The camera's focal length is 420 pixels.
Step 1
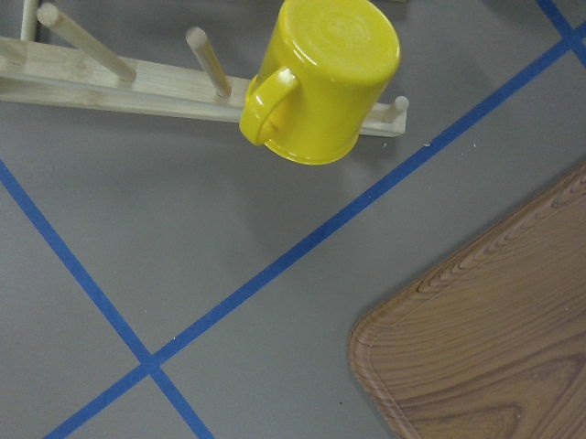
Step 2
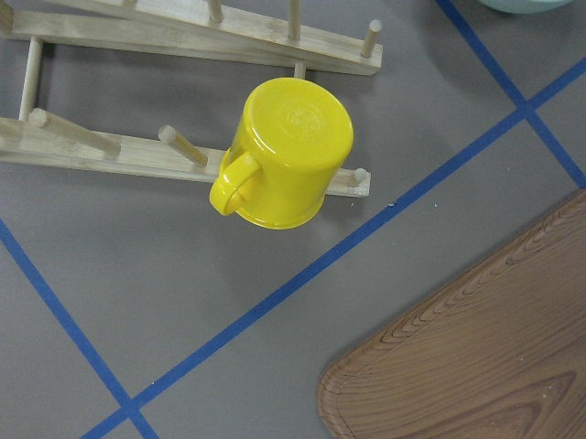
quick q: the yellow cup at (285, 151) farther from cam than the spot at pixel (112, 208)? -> no
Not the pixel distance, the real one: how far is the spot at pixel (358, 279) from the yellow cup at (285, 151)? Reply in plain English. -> That's roughly 5.9 inches.
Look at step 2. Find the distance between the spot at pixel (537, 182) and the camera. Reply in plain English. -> 13.6 inches, roughly.
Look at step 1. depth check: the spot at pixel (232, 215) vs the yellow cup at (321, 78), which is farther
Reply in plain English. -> The spot at pixel (232, 215) is deeper.
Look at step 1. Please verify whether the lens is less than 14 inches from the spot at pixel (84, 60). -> yes
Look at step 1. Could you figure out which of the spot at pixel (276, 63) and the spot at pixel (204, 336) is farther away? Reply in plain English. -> The spot at pixel (204, 336) sits farther back.
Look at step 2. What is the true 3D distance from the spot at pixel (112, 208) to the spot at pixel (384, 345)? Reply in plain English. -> Roughly 9.5 inches in a straight line.
